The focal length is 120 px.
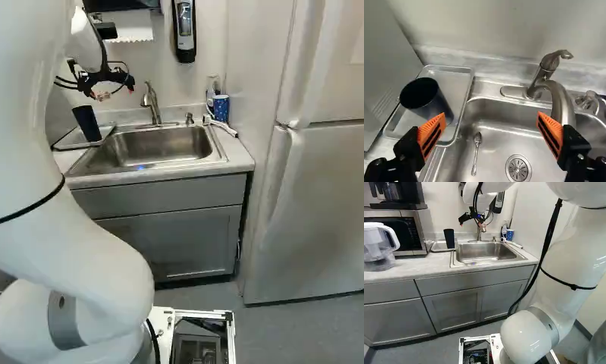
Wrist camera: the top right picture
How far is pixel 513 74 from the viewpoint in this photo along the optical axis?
0.500 meters

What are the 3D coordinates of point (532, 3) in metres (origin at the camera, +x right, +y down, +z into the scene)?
(0.131, -0.241, 0.305)

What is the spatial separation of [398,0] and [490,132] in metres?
0.625

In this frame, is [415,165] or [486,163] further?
[486,163]

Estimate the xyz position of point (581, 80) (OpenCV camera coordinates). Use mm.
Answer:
(390, -45, 447)

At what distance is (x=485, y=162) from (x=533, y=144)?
9.48 inches

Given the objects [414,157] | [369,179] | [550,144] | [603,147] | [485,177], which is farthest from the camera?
[485,177]

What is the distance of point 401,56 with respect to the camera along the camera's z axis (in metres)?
0.404

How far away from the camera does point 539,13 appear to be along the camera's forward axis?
32.1 cm

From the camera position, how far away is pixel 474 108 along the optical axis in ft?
1.633

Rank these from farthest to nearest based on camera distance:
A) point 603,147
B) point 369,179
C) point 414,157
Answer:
point 603,147, point 414,157, point 369,179

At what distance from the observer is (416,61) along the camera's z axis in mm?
478

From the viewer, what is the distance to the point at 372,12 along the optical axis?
292 millimetres

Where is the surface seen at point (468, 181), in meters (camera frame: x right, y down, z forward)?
(-0.066, 0.372, 0.484)

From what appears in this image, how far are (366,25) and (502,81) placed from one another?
0.450m

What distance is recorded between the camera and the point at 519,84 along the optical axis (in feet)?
1.622

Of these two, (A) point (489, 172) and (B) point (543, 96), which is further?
(A) point (489, 172)

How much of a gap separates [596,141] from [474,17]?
2.056ft

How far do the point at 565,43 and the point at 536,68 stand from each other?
0.408ft

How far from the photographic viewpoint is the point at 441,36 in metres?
0.456

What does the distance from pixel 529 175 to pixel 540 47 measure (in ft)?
1.730

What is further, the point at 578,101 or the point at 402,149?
the point at 578,101

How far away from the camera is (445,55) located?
1.632ft
